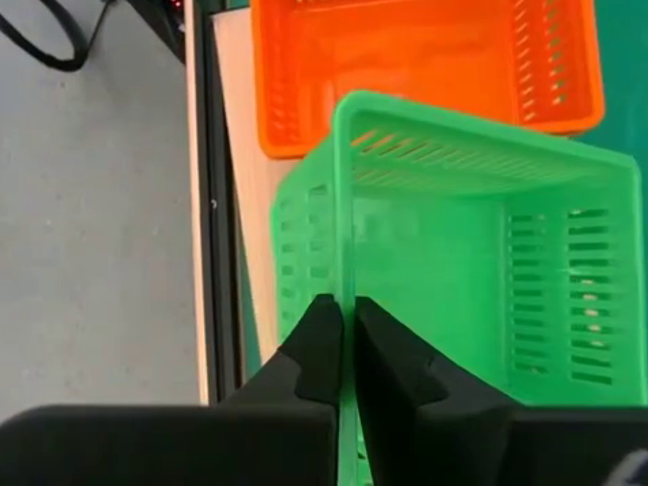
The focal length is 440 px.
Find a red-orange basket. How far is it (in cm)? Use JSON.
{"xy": [486, 56], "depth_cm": 24.6}
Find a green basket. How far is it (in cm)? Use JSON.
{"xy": [456, 215], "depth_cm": 19.5}
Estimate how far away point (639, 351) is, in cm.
16.3
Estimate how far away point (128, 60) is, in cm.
119.2
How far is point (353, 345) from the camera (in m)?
0.09
